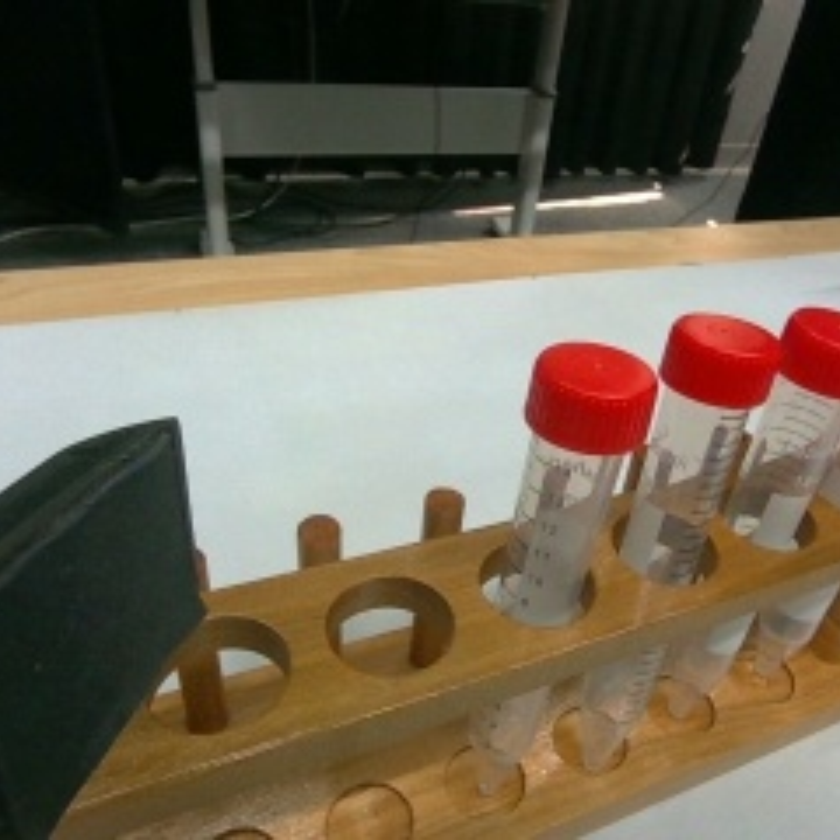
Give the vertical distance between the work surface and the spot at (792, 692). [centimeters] Its height is 1.6 cm.
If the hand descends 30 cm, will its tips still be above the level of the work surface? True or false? False
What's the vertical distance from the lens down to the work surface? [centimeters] It's 19.9 cm up.
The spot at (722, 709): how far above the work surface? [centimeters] It's 1.6 cm up.
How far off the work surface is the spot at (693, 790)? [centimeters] Its height is 0.0 cm.
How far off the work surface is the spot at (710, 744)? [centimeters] It's 1.6 cm up.
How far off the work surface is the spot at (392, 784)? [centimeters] It's 1.6 cm up.
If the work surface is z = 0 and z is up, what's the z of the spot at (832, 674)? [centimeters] Its height is 1.5 cm.
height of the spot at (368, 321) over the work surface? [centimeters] It's 0.0 cm up.
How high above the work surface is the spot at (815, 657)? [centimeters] It's 1.5 cm up.
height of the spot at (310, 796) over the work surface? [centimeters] It's 1.6 cm up.
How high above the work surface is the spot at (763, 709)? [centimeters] Its height is 1.6 cm.
